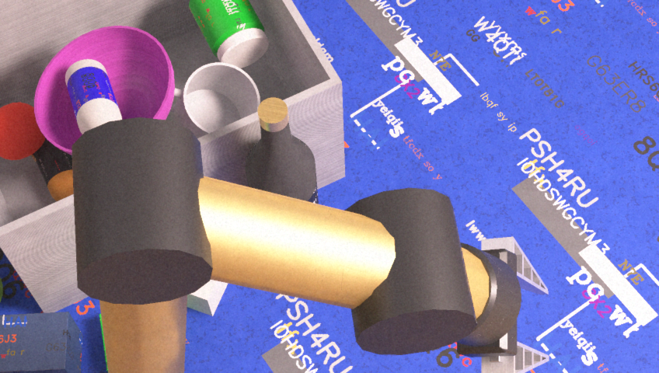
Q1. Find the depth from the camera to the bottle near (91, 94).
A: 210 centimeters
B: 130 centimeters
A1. B

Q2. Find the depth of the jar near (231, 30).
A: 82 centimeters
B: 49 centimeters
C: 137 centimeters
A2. C

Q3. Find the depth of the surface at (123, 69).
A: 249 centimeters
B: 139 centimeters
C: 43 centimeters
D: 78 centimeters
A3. B

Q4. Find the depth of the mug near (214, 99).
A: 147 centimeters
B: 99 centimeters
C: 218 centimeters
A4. A

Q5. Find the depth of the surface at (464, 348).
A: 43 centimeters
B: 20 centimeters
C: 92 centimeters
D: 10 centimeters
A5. C

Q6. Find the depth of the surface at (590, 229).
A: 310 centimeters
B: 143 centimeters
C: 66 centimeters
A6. B

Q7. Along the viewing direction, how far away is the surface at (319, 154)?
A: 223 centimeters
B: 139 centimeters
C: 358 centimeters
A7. B

